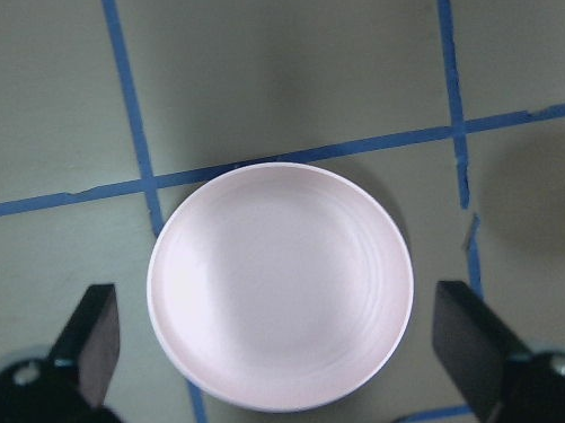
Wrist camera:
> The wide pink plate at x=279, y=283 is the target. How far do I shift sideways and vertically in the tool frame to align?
Right 16mm, down 102mm
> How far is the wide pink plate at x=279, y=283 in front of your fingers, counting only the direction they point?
237mm
